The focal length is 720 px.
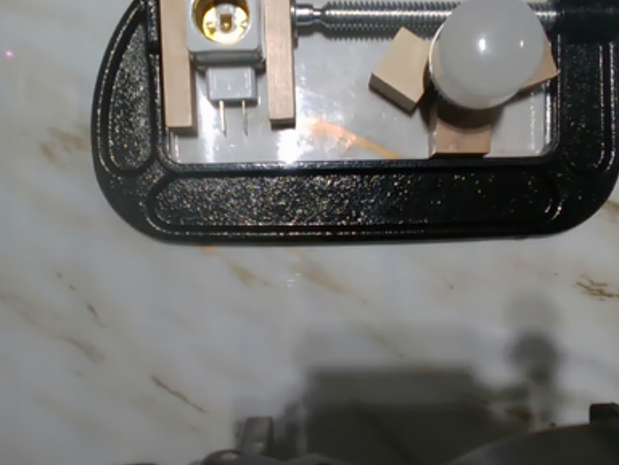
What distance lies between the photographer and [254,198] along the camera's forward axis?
0.41 m

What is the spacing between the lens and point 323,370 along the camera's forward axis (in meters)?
0.42

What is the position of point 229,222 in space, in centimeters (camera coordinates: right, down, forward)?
(-4.6, -0.5, 41.3)

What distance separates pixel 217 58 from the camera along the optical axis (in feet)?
1.30

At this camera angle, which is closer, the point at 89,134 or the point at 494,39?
the point at 494,39

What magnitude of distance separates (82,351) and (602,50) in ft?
1.12

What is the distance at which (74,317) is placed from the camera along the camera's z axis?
1.393ft

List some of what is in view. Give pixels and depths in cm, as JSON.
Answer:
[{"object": "black C-clamp", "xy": [356, 200], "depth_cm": 41.3}, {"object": "brass socket", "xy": [222, 20], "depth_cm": 40.2}]

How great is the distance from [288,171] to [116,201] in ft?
0.32

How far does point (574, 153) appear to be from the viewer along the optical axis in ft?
1.35

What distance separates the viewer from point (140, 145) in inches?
16.14

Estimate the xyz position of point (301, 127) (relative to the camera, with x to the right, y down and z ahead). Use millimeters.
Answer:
(-5, -61, 426)

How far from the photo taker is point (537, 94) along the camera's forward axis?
0.42 meters

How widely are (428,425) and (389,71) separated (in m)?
0.20

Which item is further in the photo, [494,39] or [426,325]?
[426,325]

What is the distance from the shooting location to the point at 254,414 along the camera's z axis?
0.42 m

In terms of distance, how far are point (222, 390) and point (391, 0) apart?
0.25m
